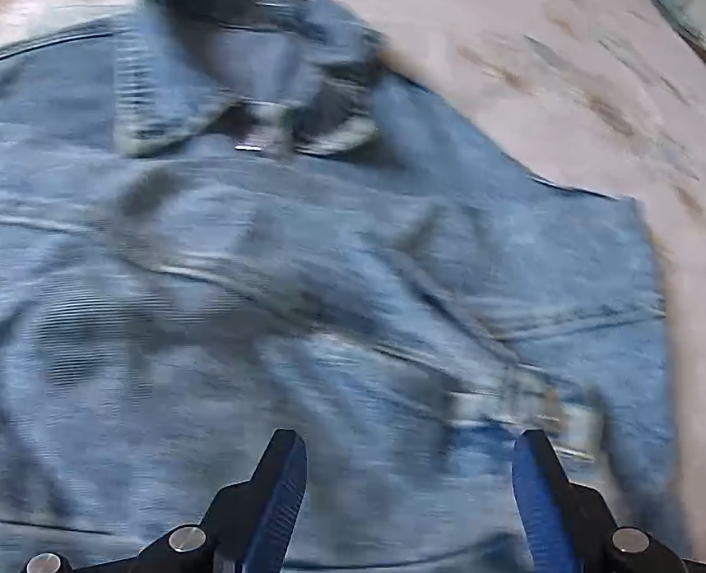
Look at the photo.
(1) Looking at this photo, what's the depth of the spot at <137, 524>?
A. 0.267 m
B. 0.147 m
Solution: B
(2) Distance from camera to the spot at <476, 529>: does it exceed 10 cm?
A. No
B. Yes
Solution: B
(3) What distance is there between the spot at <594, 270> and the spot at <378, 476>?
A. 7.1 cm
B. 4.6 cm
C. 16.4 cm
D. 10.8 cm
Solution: C
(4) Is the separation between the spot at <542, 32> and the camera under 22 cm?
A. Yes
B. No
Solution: B
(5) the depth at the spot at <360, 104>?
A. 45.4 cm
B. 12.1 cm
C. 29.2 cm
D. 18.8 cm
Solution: C
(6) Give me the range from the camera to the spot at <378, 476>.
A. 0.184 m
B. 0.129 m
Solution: A
